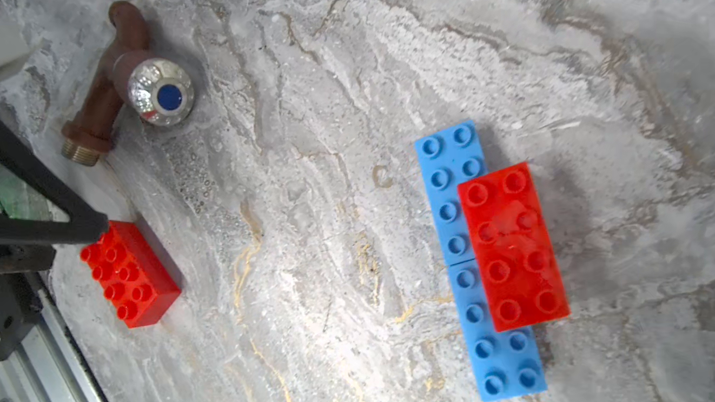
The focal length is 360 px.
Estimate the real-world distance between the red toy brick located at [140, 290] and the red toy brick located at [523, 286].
22.6 cm
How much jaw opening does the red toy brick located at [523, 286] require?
3.2 cm
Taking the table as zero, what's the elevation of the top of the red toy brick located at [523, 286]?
4.2 cm
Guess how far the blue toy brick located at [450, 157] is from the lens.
18.3 cm
